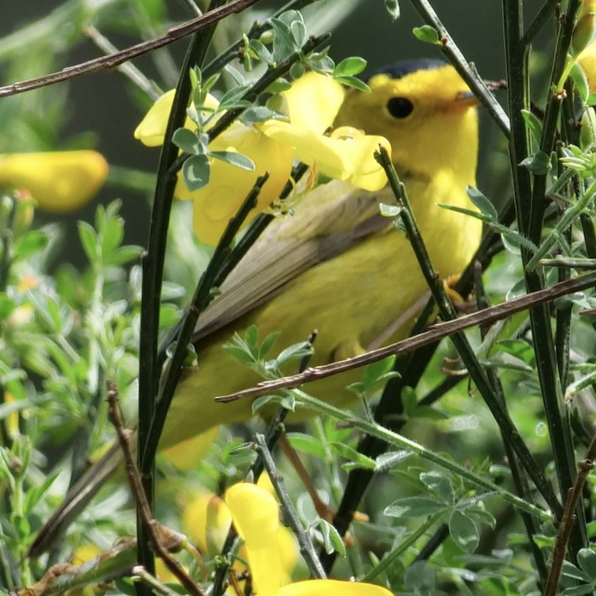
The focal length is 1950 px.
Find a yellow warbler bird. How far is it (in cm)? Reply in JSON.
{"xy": [335, 263], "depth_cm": 35.1}
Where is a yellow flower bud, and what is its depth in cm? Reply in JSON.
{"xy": [49, 176], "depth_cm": 34.2}
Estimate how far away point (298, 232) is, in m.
0.36
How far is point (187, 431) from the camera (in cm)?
33.5
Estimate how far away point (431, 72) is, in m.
0.36
